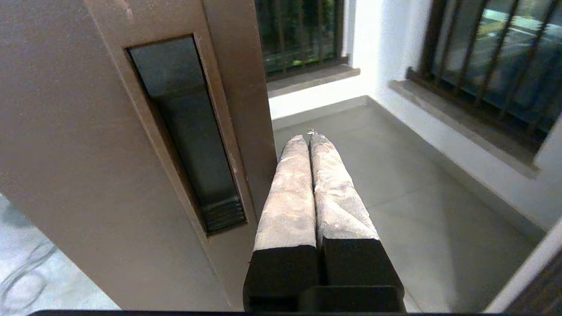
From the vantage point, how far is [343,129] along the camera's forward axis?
1.932 meters

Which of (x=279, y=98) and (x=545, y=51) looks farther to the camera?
(x=279, y=98)

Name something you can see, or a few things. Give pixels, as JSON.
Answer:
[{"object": "stile", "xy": [79, 165]}, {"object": "slim black recessed handle", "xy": [188, 139]}]

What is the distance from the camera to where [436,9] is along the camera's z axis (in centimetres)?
152.2

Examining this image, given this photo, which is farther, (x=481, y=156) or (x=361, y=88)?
(x=361, y=88)

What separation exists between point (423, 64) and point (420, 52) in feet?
0.228

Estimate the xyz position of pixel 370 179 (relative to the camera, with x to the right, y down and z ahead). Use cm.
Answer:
(48.6, 11.5, 160.5)

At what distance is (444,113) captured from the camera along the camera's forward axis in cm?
154.8

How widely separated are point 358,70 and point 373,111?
0.310 m

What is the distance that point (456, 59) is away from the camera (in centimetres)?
153.6

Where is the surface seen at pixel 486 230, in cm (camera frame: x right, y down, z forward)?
(92.6, 32.7, 130.9)

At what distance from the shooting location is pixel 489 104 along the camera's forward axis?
1441mm

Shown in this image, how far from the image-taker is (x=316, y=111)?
2.084m

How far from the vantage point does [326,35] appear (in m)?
2.057

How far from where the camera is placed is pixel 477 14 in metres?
1.359

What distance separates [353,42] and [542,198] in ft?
4.684

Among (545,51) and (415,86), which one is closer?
(545,51)

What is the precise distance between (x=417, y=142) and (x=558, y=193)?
28.37 inches
